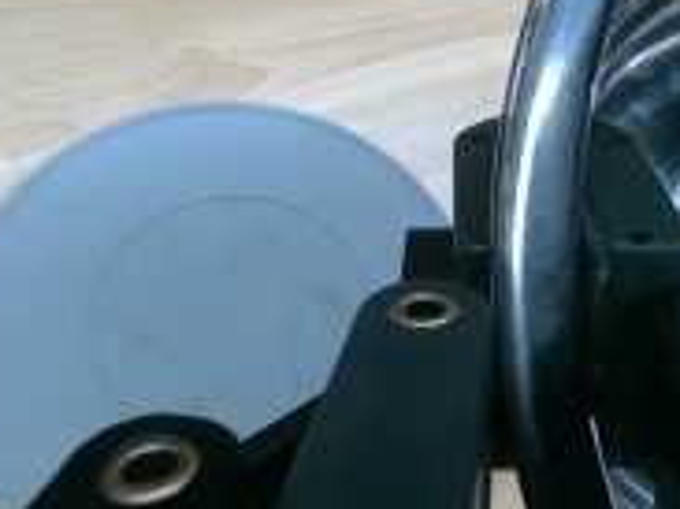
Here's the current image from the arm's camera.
what is distance of the grey disc at column 169, row 287 to the camera
I need it in inches. No need to be exact. Say it as you would aloud.
Answer: Eleven inches.
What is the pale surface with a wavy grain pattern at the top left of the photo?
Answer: A wood-look surface
What is the depth value of the surface at column 83, row 507 in inches? No need to be exact. Say it as you would aloud.
Answer: Two inches.
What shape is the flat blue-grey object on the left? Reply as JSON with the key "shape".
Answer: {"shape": "round"}
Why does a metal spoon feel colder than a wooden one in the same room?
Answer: Metal conducts heat away from your hand faster than wood does.
how much farther is the surface at column 492, row 5 compared to the surface at column 180, row 187
I need it in inches. No need to be exact. Say it as you would aloud.
Answer: Two inches.
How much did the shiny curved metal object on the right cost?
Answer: Can't tell from the photo
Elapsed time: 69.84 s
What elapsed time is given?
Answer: The elapsed time given is 69.84 s.
So which is further, the surface at column 614, row 373 or the surface at column 228, row 287?
Answer: The surface at column 228, row 287.
